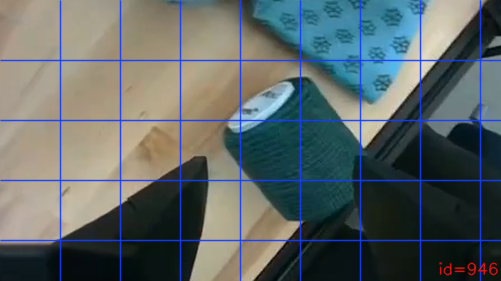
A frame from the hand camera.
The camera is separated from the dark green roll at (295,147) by 143 mm.
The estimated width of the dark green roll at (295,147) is 47 mm.
